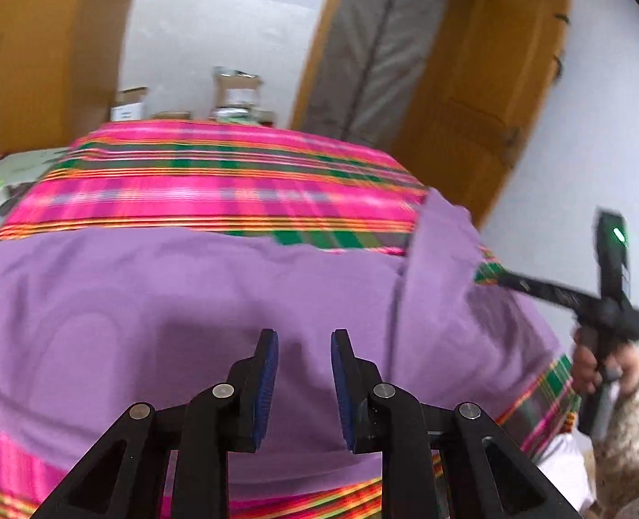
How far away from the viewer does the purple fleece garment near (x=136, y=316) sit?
160 mm

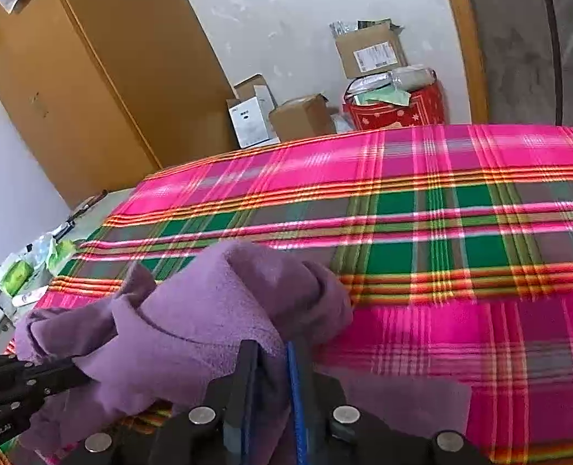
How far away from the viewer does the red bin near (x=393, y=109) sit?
915 mm

